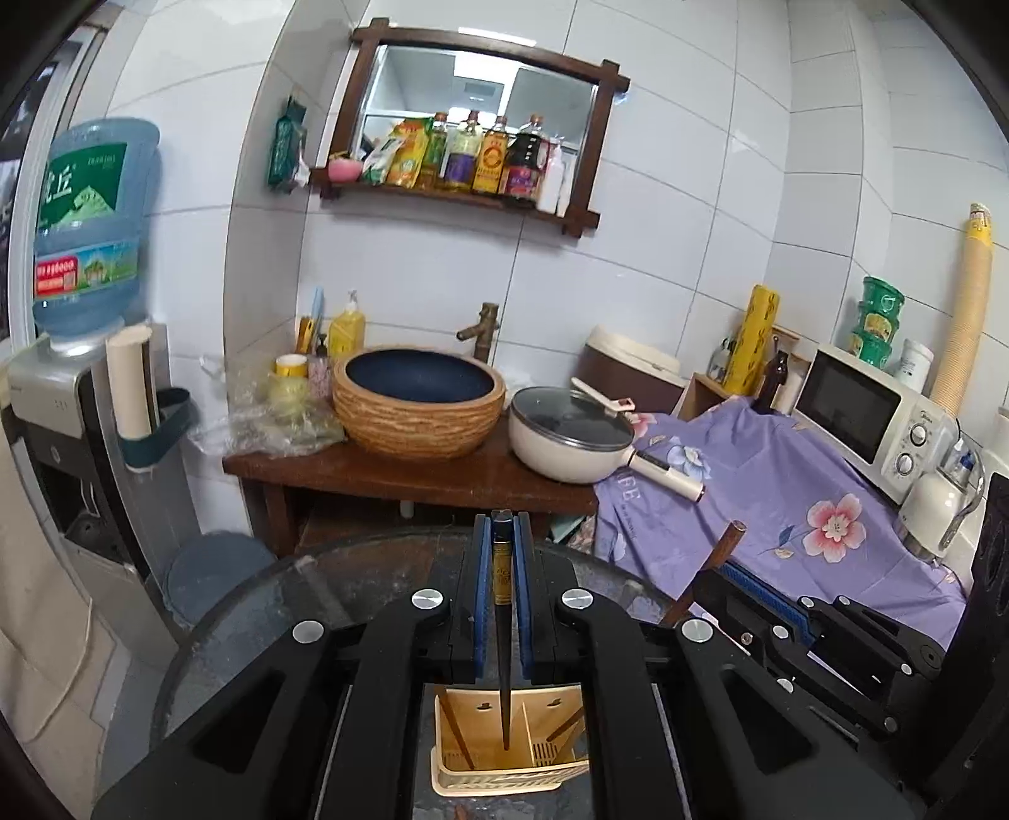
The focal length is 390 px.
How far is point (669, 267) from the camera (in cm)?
104.9
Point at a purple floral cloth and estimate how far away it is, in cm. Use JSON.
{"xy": [818, 536], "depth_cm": 62.9}
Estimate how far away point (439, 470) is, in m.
0.774
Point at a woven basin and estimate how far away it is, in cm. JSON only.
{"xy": [404, 402], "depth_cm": 68.1}
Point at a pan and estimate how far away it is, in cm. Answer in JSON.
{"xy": [572, 436], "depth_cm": 75.2}
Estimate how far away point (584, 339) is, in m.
1.125
